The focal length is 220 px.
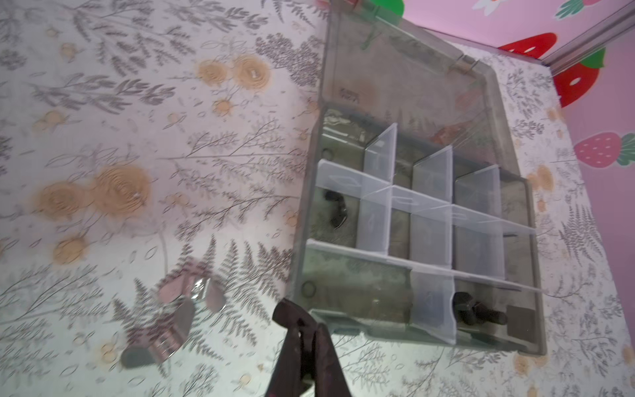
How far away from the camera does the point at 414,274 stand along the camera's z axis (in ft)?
0.841

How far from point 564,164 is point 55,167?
28.69 inches

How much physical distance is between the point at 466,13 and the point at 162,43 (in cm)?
46.6

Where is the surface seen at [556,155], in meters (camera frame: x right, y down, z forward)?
(0.461, -0.093, 0.413)

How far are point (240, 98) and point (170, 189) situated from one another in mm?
115

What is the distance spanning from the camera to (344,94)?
0.262m

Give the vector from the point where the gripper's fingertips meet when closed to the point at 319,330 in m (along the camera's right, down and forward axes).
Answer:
(0.005, -0.007, -0.007)

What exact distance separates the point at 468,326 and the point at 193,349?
1.025ft

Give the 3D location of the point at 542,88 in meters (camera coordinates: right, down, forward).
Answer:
(0.463, -0.223, 0.441)

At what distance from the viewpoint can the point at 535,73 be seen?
44.4 cm

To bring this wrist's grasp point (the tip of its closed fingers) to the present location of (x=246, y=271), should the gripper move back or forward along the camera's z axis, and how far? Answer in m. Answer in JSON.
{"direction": "forward", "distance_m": 0.120}

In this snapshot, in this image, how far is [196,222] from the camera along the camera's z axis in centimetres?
20.8

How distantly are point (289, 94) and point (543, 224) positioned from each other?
44.8 cm

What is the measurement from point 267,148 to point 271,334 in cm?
17.6

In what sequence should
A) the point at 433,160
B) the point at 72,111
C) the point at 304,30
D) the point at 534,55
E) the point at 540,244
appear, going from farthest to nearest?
the point at 534,55
the point at 540,244
the point at 304,30
the point at 433,160
the point at 72,111

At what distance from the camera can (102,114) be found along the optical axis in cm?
20.1

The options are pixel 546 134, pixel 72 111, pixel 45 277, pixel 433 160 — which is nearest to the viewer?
pixel 45 277

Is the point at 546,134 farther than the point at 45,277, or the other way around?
the point at 546,134

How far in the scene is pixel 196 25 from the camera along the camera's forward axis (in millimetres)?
243

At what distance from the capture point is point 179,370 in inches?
7.27

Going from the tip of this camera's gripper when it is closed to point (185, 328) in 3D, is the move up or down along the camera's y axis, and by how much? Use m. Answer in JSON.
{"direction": "down", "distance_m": 0.042}

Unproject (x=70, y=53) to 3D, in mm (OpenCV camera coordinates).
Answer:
(-216, -132, 202)

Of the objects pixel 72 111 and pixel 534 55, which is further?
pixel 534 55

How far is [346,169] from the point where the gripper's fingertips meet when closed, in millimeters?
138

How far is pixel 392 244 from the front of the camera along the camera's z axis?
266 millimetres

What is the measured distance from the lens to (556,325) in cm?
33.3

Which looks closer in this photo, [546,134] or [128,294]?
[128,294]
